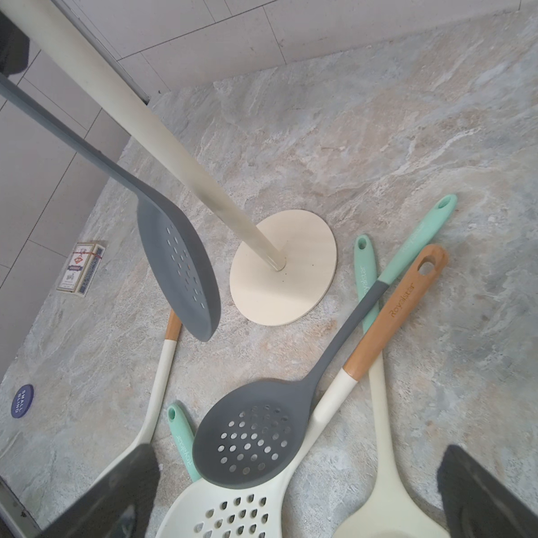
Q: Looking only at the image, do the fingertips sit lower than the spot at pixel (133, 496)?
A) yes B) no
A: B
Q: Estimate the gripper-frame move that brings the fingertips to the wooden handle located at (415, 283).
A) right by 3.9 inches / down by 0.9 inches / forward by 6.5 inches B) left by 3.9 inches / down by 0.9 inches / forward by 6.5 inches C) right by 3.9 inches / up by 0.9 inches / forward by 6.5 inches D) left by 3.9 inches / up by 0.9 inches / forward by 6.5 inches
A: A
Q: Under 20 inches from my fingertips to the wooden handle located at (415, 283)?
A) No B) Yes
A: B
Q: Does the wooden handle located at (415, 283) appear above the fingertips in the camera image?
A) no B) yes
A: B
